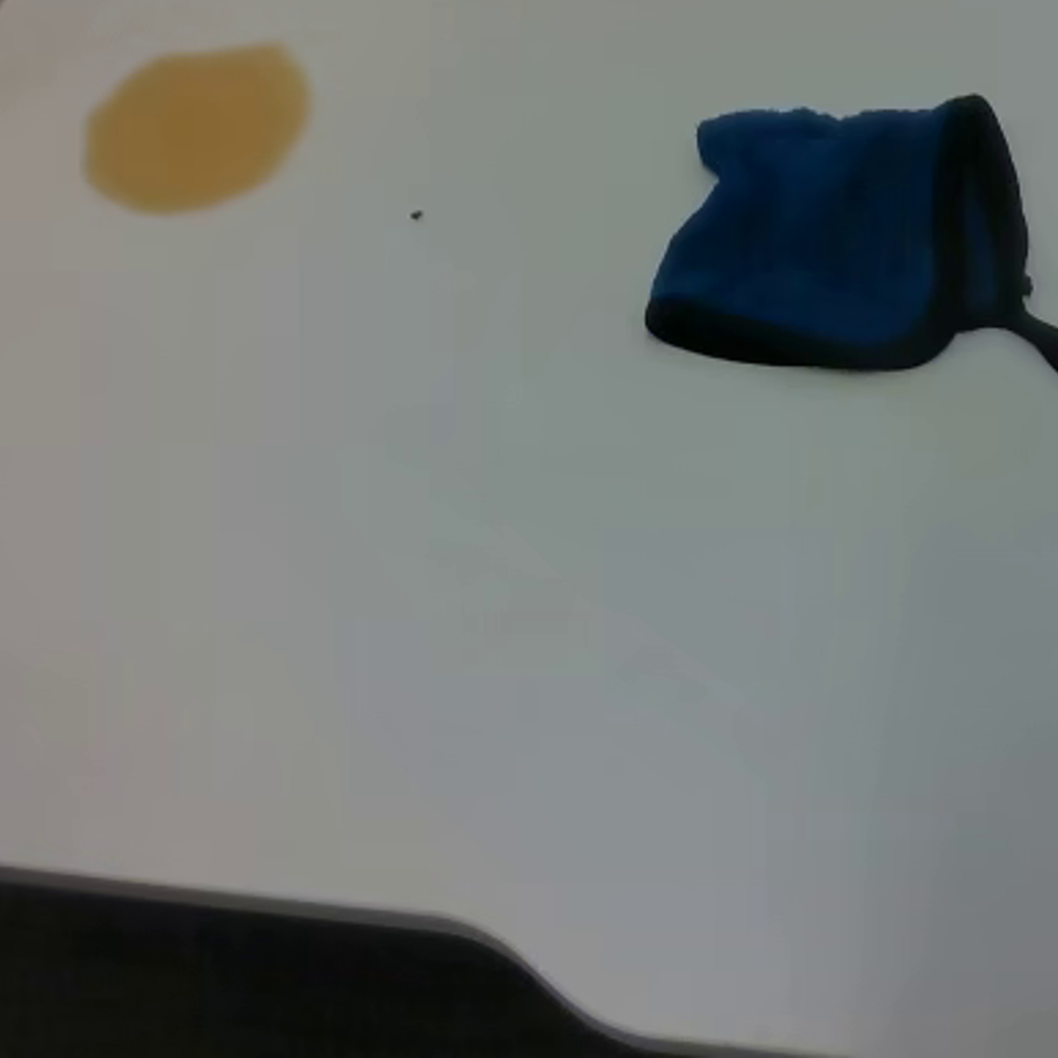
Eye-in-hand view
Q1. If an object sitting exactly at the photo's centre swapped places with the tea stain, which way would that object move, right or left?
A1. left

Q2. A person stands in front of the camera, facing it. Which of their hands, right or left, is farther from the blue rag?
A2. right

Q3. From the camera's view, which of the two is not the rightmost: the tea stain or the blue rag?
A3. the tea stain

